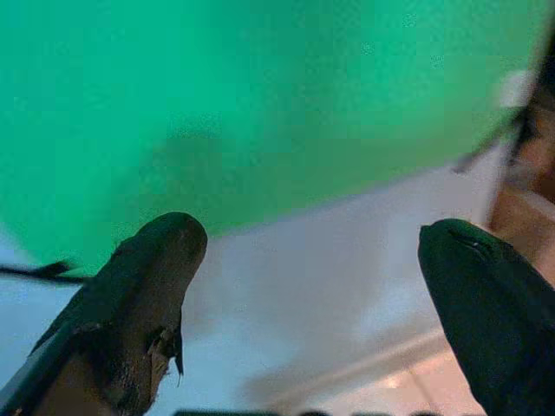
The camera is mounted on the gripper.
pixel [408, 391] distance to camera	80.4 cm
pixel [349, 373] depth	82.8 cm
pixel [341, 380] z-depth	83.0 cm
